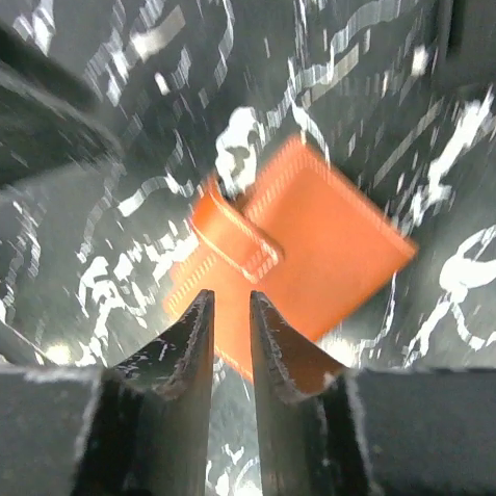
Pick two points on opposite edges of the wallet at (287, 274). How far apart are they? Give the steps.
Real size: about 9.4 cm
Opposite edges: (201, 189), (336, 323)
Size in pixels = sqrt((336 - 201)^2 + (323 - 189)^2) = 190 px
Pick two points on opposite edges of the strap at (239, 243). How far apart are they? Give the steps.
Real size: about 4.8 cm
Opposite edges: (200, 201), (266, 272)
Size in pixels = sqrt((266 - 200)^2 + (272 - 201)^2) = 97 px
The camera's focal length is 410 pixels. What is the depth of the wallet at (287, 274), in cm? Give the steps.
Depth = focal length * real size / size in pixels = 410 * 9.4 / 190 = 20.3 cm
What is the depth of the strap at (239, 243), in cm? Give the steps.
Depth = focal length * real size / size in pixels = 410 * 4.8 / 97 = 20.3 cm
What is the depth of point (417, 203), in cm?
19.6
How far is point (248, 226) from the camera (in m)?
0.189
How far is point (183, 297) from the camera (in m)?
0.226
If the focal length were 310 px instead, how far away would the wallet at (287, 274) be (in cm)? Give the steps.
Depth = focal length * real size / size in pixels = 310 * 9.4 / 190 = 15.3 cm
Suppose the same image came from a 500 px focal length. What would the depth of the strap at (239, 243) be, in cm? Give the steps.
Depth = focal length * real size / size in pixels = 500 * 4.8 / 97 = 24.7 cm
